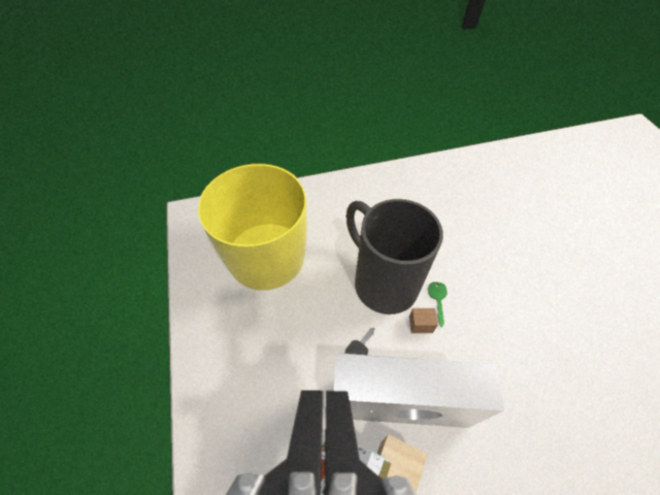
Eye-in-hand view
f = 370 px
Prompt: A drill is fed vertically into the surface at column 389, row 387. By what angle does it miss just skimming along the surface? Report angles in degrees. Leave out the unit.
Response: 90

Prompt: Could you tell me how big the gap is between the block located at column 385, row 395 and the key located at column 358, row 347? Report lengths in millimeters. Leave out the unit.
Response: 16

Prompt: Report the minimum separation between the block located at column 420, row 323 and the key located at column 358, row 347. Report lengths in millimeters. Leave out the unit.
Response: 36

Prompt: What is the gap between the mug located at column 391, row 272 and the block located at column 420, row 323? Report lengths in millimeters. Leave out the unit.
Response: 6

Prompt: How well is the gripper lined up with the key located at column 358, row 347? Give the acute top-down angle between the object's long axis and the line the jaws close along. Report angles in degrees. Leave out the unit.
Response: 52

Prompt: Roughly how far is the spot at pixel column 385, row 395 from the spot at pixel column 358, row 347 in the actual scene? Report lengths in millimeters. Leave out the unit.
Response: 99

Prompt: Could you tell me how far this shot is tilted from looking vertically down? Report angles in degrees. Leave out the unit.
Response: 34

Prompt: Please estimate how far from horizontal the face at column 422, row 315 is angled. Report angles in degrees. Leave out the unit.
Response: 0

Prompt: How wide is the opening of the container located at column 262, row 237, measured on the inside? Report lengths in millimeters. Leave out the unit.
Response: 98

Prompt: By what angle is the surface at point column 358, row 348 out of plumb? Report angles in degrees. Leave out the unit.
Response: 89

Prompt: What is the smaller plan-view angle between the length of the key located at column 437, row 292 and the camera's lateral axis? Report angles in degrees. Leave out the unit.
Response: 87

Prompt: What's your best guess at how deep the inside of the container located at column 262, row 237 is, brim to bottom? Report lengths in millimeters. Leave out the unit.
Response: 90

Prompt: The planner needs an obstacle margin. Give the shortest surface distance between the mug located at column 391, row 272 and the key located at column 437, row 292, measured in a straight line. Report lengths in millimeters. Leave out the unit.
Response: 9

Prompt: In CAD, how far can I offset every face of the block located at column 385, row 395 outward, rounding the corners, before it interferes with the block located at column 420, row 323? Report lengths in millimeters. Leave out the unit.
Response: 51

